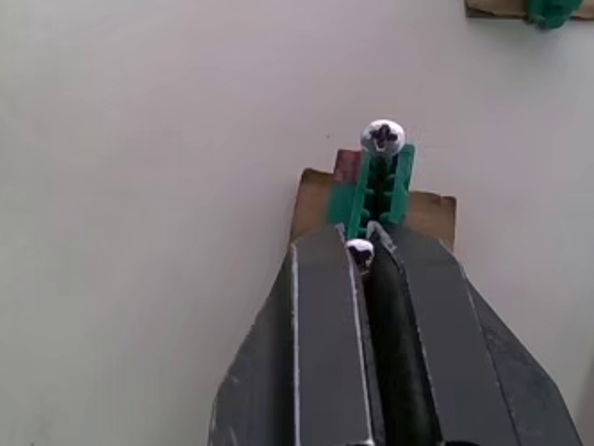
Please tell me the depth of pixel (564, 239) as seen from the camera. [centimeters] -> 12.1 centimeters or so.
Distance from pixel (15, 373) to pixel (95, 29), in centimeters? -> Estimated: 6.8 centimeters.
Let me know the depth of pixel (15, 373). [centimeters] -> Pixel (15, 373) sits about 11.2 centimeters away.
How far back from the lens is pixel (396, 238), in centimeters? -> That's 9.4 centimeters.
Please report the distance between the lens and pixel (552, 254). [centimeters] -> Somewhere near 12.0 centimeters.
hey which is further back, pixel (57, 257) or pixel (95, 29) -> Pixel (95, 29) is deeper.
Along the viewing direction, how far away is pixel (527, 409), in centimeters? -> Around 6.4 centimeters.
